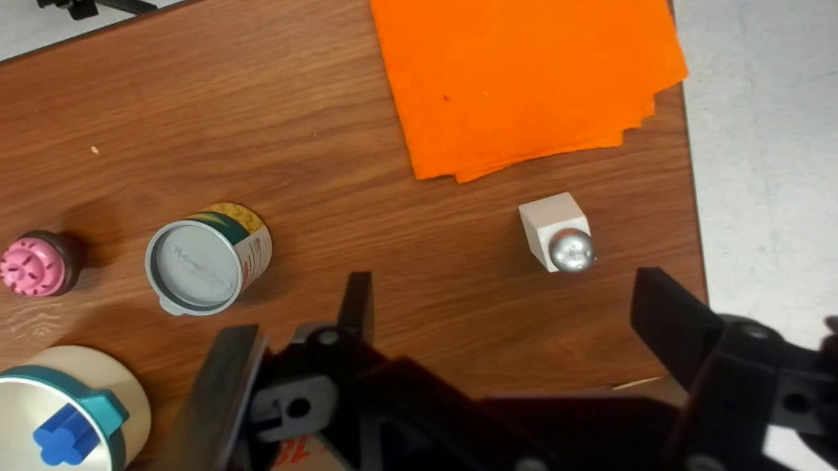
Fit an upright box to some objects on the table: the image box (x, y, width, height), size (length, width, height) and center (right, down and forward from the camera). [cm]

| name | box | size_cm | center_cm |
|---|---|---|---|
| white block | [519, 192, 72, 80] | [3.6, 3.5, 5.3] | [9.0, -0.4, 32.1] |
| can with grey lid | [145, 203, 127, 112] | [7.1, 6.4, 5.8] | [-14.3, 1.4, 34.1] |

